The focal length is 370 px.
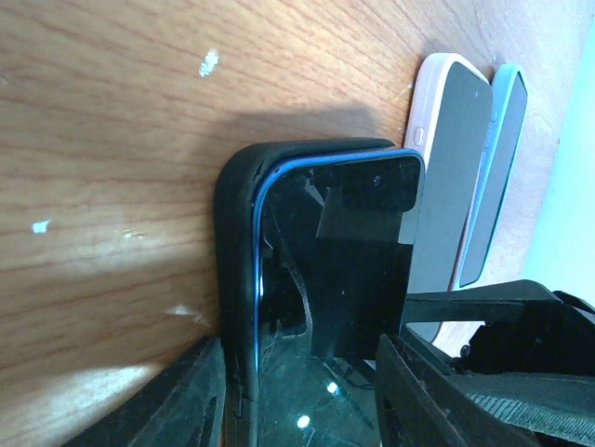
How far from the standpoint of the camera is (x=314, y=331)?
10.1cm

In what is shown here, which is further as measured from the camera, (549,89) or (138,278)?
(549,89)

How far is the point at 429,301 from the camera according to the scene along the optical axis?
0.150 meters

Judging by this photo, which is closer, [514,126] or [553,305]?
[553,305]

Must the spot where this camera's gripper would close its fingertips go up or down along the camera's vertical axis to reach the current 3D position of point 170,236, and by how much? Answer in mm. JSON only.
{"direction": "up", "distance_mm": 32}

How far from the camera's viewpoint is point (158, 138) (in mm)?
72

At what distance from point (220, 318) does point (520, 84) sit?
25.1 centimetres

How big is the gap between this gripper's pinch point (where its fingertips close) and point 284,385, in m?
0.010

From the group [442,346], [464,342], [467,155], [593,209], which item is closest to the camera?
[467,155]

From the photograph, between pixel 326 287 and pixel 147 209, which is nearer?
pixel 147 209

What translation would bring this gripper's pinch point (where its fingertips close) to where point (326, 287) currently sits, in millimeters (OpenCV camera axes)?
(7, -18, 4)

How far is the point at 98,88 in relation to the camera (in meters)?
0.061

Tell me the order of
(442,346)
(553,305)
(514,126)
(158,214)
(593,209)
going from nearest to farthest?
(158,214)
(553,305)
(514,126)
(442,346)
(593,209)

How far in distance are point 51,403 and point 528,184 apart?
52.3cm

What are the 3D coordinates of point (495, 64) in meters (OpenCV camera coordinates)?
(0.130, -0.103, 0.232)

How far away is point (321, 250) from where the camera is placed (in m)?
0.095

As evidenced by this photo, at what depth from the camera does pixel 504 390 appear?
0.351 ft

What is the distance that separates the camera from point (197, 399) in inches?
2.83

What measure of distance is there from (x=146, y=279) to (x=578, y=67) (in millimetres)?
735

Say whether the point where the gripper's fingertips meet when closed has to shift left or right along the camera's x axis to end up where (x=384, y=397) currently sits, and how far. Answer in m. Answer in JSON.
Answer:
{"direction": "right", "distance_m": 0.020}

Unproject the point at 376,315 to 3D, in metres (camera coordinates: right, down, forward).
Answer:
(0.027, 0.030, 0.121)

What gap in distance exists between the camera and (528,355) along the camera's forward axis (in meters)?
0.159

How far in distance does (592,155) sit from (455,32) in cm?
60.5

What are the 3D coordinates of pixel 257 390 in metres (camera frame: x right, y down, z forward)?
(-0.009, 0.042, 0.093)

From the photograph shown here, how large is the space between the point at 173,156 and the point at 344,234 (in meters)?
0.048

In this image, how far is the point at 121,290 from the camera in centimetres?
7.3

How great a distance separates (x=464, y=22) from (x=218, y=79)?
15.5cm
